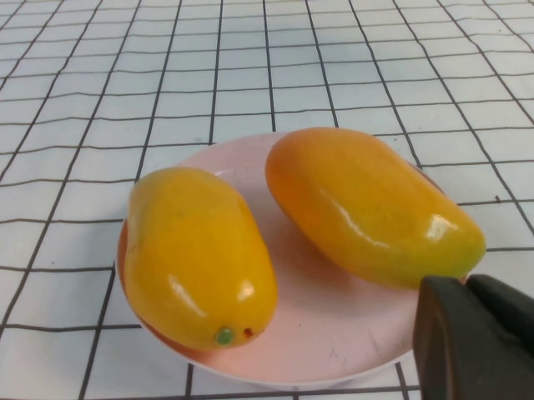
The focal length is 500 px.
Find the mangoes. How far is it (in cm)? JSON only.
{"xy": [367, 204], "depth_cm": 22.3}
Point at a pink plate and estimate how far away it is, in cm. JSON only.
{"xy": [325, 334], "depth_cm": 24.5}
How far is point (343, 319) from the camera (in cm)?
24.7
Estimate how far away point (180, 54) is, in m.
0.489
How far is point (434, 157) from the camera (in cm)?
34.6
